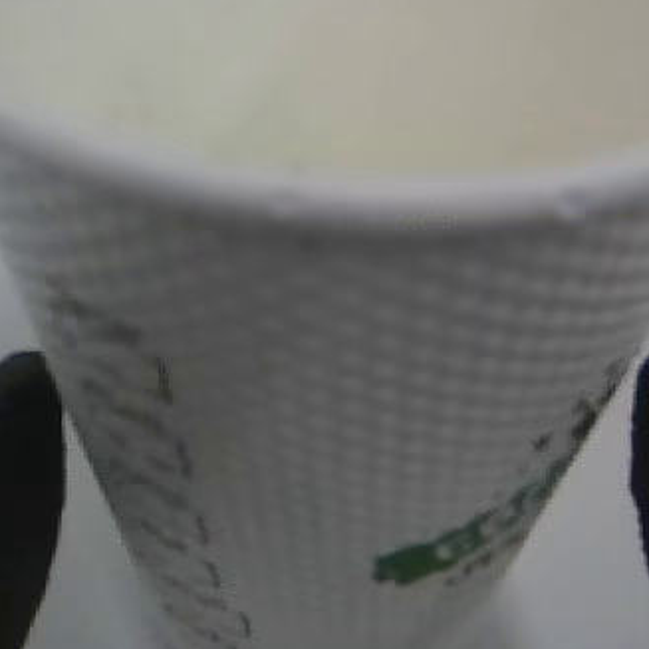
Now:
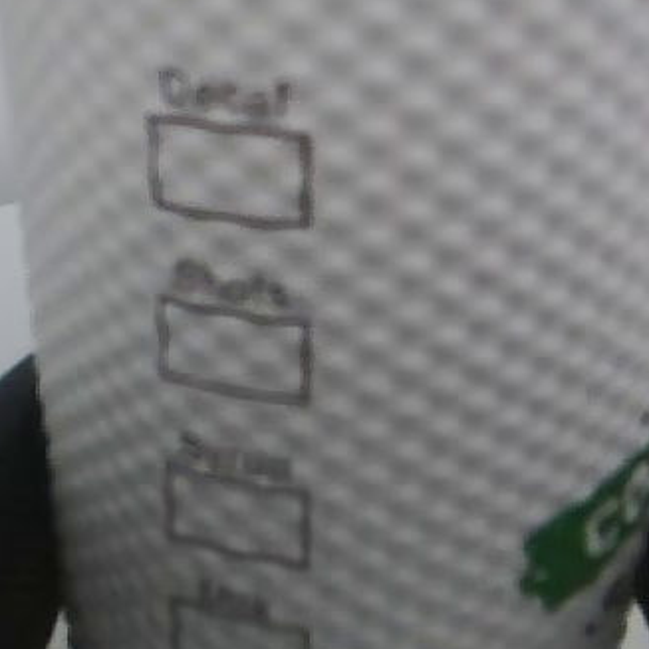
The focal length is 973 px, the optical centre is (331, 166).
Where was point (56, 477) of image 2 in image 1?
on the gripper
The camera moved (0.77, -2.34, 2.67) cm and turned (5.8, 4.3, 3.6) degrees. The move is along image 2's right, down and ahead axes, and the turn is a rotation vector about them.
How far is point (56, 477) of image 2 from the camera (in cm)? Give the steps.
Same point in image 1: it moves with the camera, so can't triangulate
Estimated depth: about 9.3 cm
